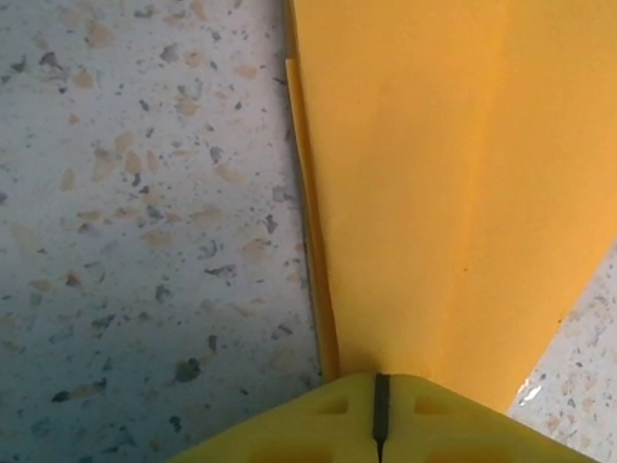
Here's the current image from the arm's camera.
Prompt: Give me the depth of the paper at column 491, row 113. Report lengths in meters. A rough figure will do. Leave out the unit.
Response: 0.10

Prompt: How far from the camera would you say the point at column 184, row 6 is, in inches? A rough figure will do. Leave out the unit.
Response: 4

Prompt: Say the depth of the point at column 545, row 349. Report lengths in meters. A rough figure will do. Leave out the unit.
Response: 0.10

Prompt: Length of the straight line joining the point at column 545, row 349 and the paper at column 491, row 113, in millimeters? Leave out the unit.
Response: 45

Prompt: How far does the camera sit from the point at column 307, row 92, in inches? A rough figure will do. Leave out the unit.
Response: 4

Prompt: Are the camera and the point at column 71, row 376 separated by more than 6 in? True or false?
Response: false

